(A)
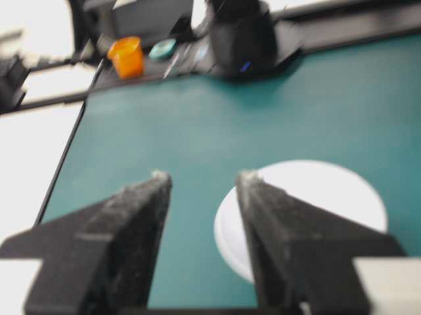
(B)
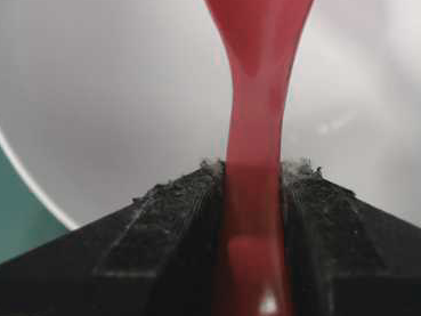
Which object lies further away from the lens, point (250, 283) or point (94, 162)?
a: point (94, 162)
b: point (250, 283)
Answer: a
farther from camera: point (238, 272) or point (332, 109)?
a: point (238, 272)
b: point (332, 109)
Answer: b
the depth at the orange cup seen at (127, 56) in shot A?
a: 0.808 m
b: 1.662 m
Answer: a
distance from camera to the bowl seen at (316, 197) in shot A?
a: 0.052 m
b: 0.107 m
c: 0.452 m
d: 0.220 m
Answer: c
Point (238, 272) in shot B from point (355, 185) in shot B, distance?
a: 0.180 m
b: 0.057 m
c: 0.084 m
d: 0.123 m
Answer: c
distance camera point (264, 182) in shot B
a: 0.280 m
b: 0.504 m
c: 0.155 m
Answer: c
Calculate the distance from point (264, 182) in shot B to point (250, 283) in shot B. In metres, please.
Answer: 0.021 m
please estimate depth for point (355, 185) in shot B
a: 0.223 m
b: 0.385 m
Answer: a
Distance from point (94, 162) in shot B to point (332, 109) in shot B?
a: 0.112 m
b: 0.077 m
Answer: b
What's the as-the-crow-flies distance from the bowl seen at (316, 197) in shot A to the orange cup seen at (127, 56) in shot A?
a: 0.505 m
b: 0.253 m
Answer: a
